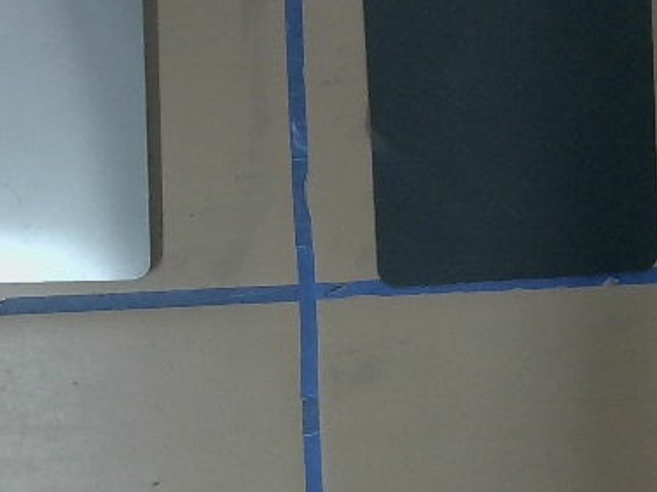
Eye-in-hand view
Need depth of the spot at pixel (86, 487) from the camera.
46.9 cm
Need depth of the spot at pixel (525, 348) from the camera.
48.3 cm
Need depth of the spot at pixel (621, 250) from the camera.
48.3 cm
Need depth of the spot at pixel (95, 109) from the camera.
45.4 cm
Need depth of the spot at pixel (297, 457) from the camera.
47.7 cm
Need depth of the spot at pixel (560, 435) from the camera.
48.7 cm
